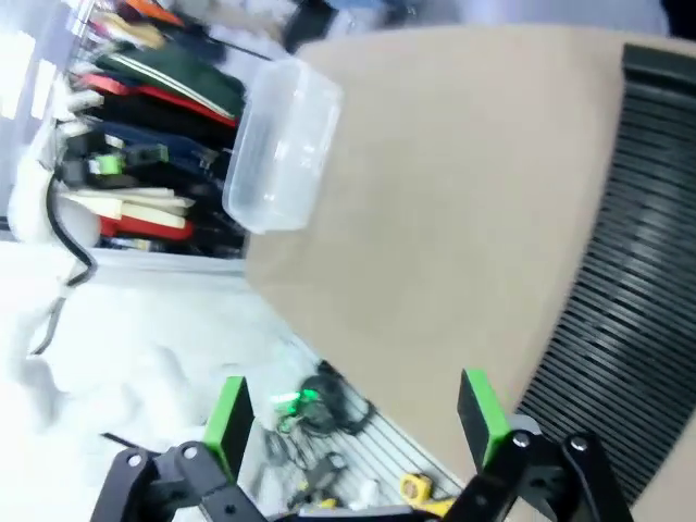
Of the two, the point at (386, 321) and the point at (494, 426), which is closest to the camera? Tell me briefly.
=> The point at (494, 426), I think.
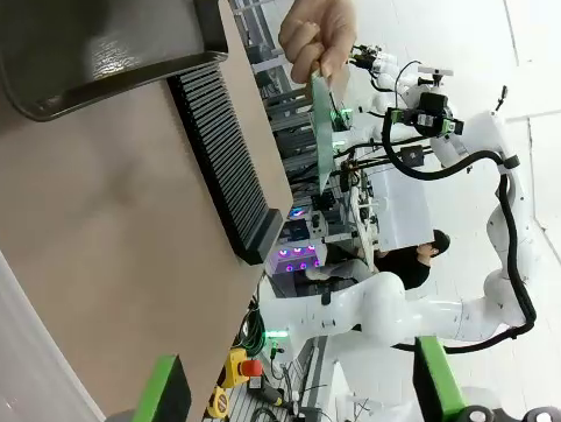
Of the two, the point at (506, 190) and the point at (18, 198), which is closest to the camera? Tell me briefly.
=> The point at (18, 198), I think.
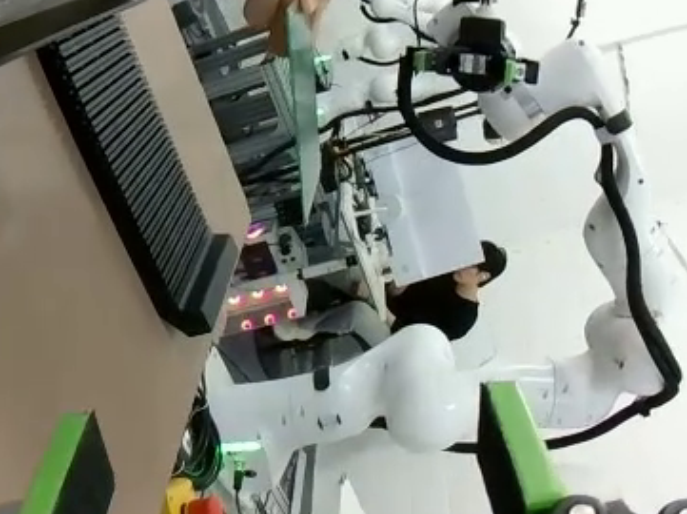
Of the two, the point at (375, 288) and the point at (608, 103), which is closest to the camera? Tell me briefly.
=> The point at (608, 103), I think.
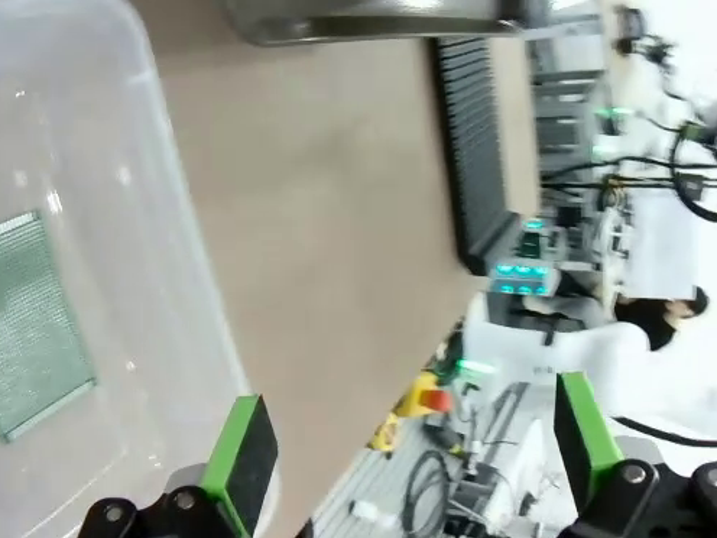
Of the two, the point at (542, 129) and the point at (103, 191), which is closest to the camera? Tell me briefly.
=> The point at (103, 191), I think.
